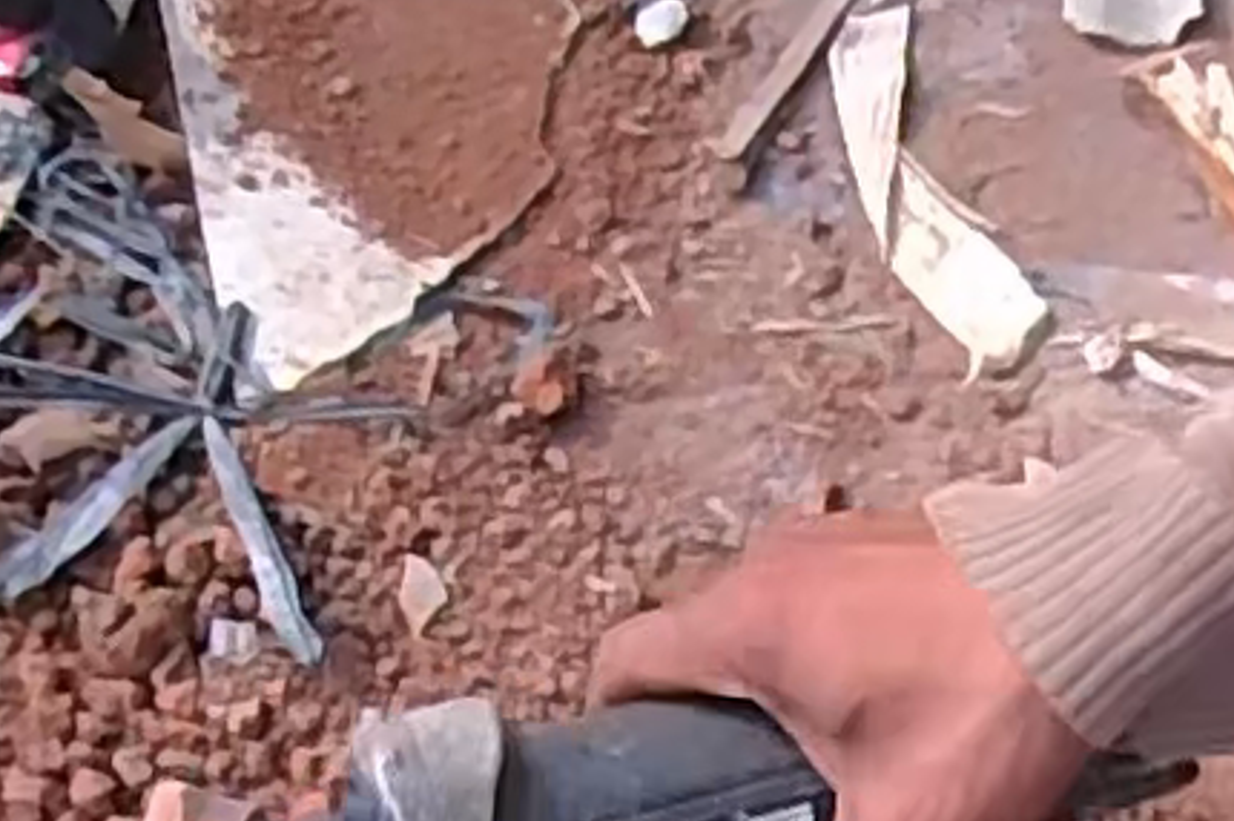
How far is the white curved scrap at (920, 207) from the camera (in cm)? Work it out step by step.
Edges: (848, 17), (1010, 369)
Real size ≈ 16.1 cm
Apparent size = √((1010 - 848)² + (369 - 17)²) = 387 px
Focal length ≈ 1810 px
Distance = focal length · real size / apparent size = 1810 · 16.1 / 387 = 75.3 cm
